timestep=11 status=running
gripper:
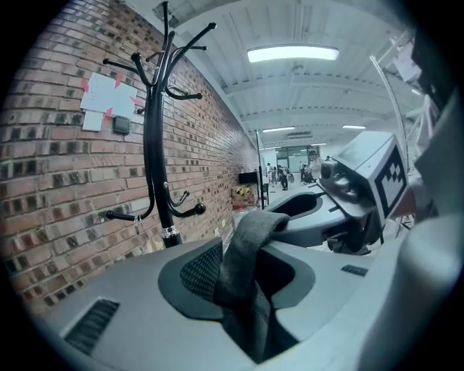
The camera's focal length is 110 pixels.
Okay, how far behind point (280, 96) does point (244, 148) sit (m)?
Approximately 1.04 m
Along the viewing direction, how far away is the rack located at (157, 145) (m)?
Approximately 0.22 m
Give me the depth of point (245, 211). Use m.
Approximately 1.83 m
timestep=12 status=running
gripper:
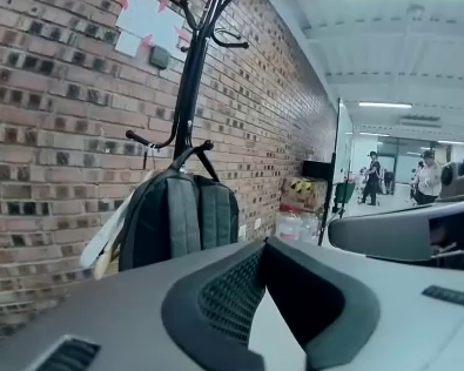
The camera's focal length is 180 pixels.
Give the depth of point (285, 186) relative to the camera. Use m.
Approximately 1.89 m
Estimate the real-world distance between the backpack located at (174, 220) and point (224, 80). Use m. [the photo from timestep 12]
Approximately 0.95 m
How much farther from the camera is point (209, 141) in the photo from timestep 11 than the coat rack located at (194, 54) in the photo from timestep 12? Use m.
0.85 m
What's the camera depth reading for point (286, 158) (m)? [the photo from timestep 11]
Approximately 3.93 m
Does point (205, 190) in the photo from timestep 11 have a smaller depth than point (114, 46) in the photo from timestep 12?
No
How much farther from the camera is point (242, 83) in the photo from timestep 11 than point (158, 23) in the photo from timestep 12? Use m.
1.13 m
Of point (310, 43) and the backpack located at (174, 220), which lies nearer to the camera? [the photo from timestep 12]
The backpack located at (174, 220)
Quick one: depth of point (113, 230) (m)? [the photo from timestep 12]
Approximately 0.34 m
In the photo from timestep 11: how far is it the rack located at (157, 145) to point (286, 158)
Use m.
Approximately 4.44 m
